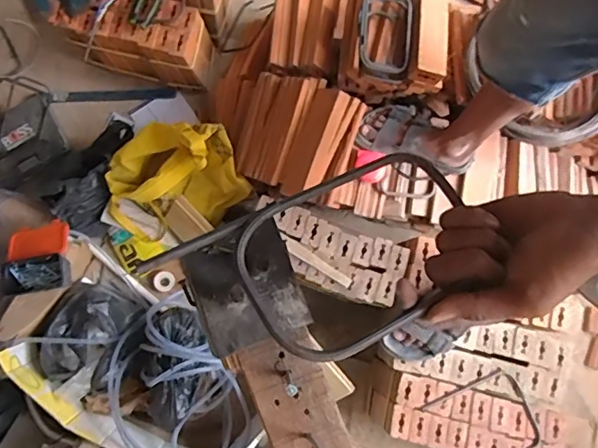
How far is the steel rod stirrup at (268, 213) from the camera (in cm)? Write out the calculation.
Endpoints: (147, 273), (408, 152)
True span: about 18.9 cm
Span in pixels = sqrt((408 - 147)^2 + (273 - 152)^2) = 288 px
Focal length: about 530 px
Depth = focal length * true span / span in pixels = 530 * 18.9 / 288 = 34.8 cm
